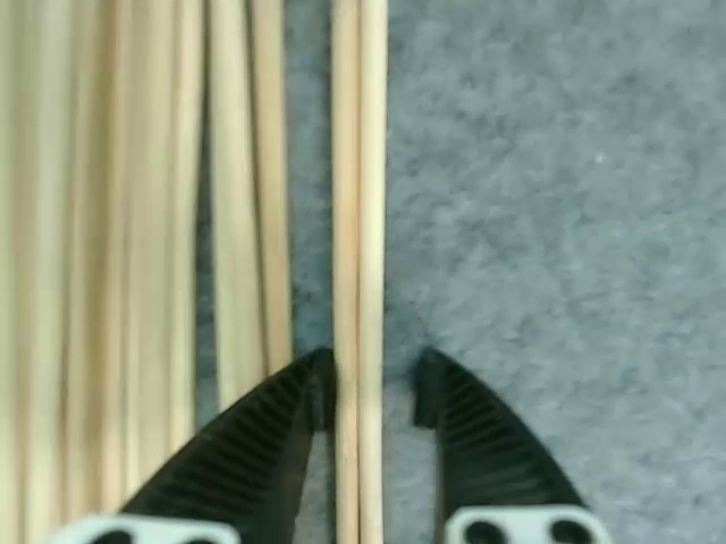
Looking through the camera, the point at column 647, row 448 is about 5.4 in away.
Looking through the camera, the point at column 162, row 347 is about 4.7 in away.
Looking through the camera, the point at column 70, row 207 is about 4.5 in away.
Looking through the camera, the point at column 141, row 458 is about 4.9 in away.
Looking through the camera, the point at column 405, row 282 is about 5.1 in away.
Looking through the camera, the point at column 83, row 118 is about 4.4 in away.
